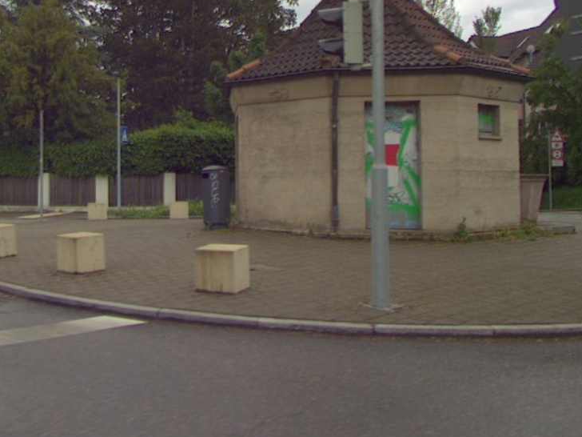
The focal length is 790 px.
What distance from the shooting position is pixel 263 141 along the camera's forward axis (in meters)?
13.9

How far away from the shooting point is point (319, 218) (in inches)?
524

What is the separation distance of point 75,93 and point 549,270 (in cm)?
2372

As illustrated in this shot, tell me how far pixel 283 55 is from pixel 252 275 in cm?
579

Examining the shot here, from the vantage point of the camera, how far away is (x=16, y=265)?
1021cm

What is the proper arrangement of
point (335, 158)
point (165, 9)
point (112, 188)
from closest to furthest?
point (335, 158) < point (112, 188) < point (165, 9)

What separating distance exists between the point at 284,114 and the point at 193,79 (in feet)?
112

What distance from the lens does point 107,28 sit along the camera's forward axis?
149ft

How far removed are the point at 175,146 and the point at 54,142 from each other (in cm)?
499

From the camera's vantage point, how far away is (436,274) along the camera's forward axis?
974 cm

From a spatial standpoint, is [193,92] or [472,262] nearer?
[472,262]

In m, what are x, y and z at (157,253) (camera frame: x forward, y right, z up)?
(11.02, -1.84, -0.48)

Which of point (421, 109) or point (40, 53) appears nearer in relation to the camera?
point (421, 109)

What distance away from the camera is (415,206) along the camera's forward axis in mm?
13382

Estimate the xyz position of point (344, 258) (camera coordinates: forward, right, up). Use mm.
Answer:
(10835, 642, -480)

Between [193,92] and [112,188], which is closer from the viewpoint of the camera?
[112,188]

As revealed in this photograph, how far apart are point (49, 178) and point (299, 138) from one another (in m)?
20.9

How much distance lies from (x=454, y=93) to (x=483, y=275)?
420cm

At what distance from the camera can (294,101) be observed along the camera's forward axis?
44.3 feet

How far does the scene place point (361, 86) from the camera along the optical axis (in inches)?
506

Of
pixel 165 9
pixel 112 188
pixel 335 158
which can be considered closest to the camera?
pixel 335 158

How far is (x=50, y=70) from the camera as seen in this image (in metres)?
31.7

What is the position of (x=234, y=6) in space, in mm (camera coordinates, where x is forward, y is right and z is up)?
(43886, -3071, 11295)
